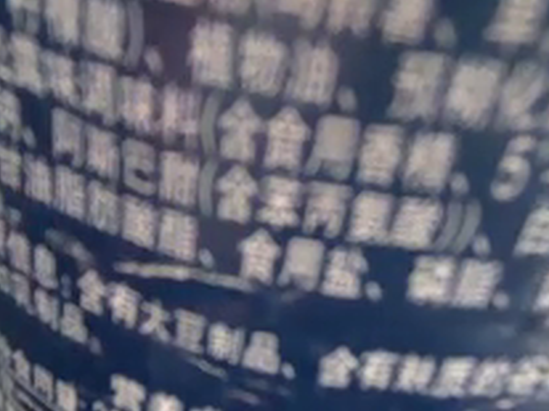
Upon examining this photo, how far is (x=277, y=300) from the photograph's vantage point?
46 mm

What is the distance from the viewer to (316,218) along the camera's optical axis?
4.3 centimetres

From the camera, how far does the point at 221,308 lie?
0.047 meters

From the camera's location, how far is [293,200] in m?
0.042

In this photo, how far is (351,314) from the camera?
46 mm

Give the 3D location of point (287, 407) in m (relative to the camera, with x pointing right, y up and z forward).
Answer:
(0.001, -0.012, 0.051)

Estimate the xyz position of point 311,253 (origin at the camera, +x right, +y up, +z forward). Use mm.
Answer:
(2, -2, 44)

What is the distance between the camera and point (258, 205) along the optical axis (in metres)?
0.042

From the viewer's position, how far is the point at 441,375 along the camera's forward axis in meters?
0.049

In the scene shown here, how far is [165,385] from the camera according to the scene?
0.051 metres

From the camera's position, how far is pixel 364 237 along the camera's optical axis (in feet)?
0.141
